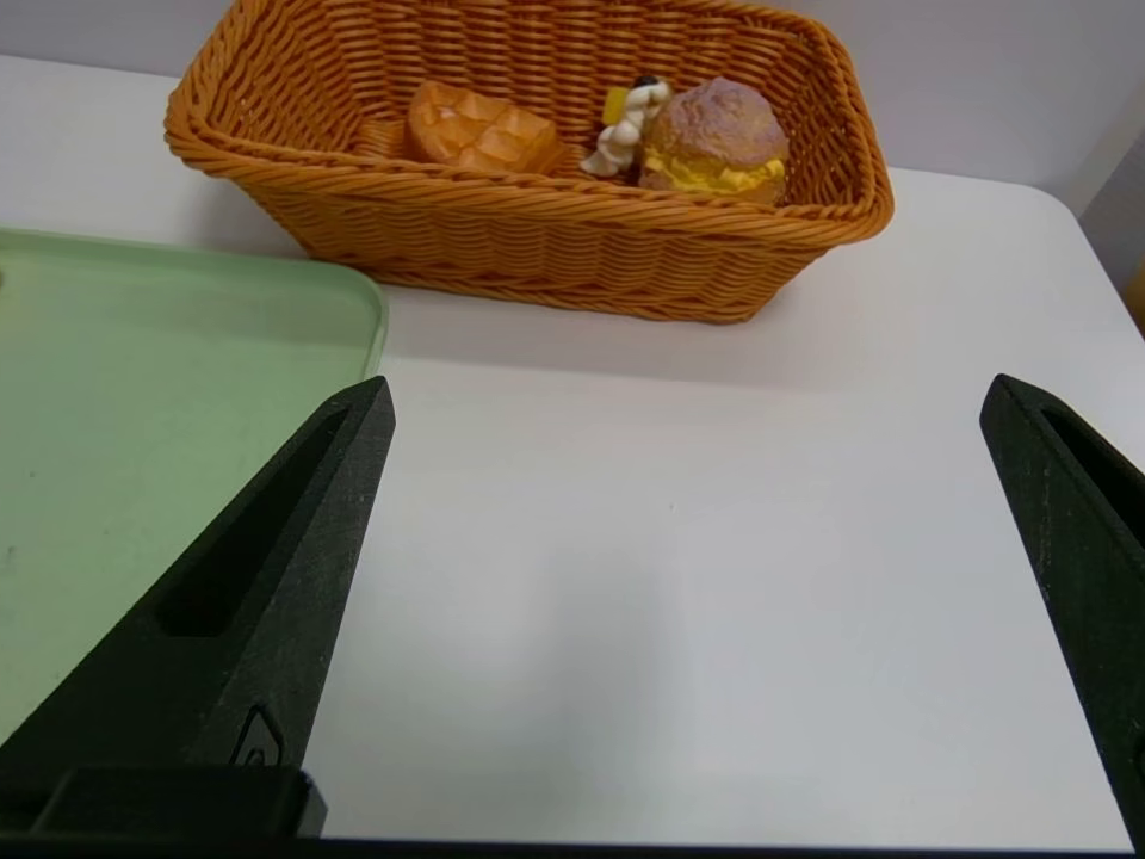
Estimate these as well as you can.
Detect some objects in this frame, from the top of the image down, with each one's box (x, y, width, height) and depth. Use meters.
brown wicker basket: [166, 0, 727, 322], 0.389 m
small white figurine: [581, 75, 92, 103], 0.415 m
toy burger: [639, 78, 149, 127], 0.367 m

